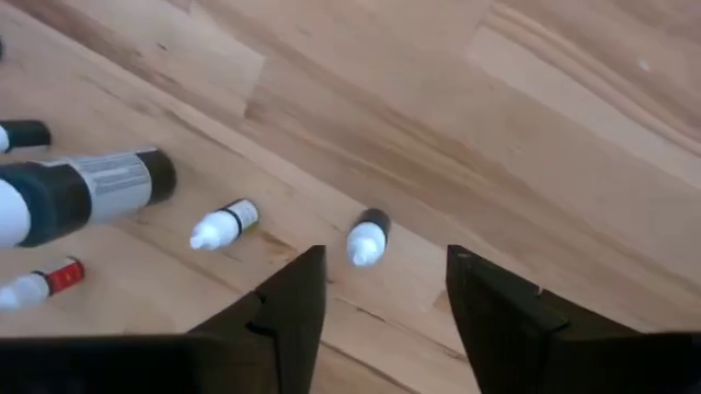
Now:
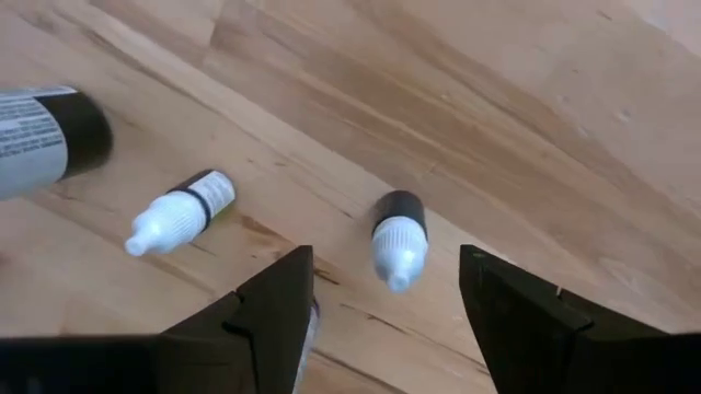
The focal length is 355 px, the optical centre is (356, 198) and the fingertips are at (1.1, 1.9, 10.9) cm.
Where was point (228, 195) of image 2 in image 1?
[253, 215]
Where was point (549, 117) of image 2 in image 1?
[466, 151]
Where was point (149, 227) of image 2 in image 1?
[203, 231]
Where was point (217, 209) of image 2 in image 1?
[246, 224]
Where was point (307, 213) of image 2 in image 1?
[308, 228]
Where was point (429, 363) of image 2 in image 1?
[408, 349]
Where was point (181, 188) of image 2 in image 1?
[223, 209]
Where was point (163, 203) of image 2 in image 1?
[212, 217]
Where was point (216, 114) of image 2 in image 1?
[246, 160]
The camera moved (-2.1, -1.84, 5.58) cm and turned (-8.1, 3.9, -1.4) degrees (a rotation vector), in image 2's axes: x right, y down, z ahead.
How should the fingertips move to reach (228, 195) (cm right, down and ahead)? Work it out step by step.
Same point in image 1: (253, 215)
Lens distortion: small
Corrected for the turn = (253, 215) rotated by (8.1, -3.9, 1.4) degrees = (226, 162)
Parallax in y = 162 − 195 = -33 px
Pixels from centre = 162 − 198 = -36 px
Depth = (focal length × move down − pixels from centre × move ahead) ÷ parallax = (355 × (-1.84) − (-36) × 5.58) ÷ (-33) = (-653.2 − (-200.88)) ÷ (-33) = -452.32 ÷ (-33) = 13.7 cm
Right of the camera = (x − centre x) × depth ÷ focal length = (228 − 356) × 13.7 ÷ 355 = -4.9 cm
Down from the camera = (y − centre y) × depth ÷ focal length = (195 − 198) × 13.7 ÷ 355 = -0.1 cm
Offset = (right, down, depth) − fingertips = (-4.9, -0.1, 13.7) − (1.1, 1.9, 10.9) = (-6.0, -2.0, 2.8) cm
Between the fingers? no
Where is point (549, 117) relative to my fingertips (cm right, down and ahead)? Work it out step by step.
Same point in image 1: (466, 151)
Lens distortion: small
Corrected for the turn = (466, 151) rotated by (8.1, -3.9, 1.4) degrees = (444, 102)
Parallax in x = 444 − 549 = -105 px
Pixels from centre = 444 − 356 = 88 px
Depth = (focal length × move right − pixels from centre × move ahead) ÷ parallax = (355 × (-2.1) − 88 × 5.58) ÷ (-105) = (-745.5 − 491.04) ÷ (-105) = -1236.54 ÷ (-105) = 11.8 cm
Right of the camera = (x − centre x) × depth ÷ focal length = (549 − 356) × 11.8 ÷ 355 = 6.4 cm
Down from the camera = (y − centre y) × depth ÷ focal length = (117 − 198) × 11.8 ÷ 355 = -2.7 cm
Offset = (right, down, depth) − fingertips = (6.4, -2.7, 11.8) − (1.1, 1.9, 10.9) = (5.3, -4.6, 0.9) cm
Between the fingers? no
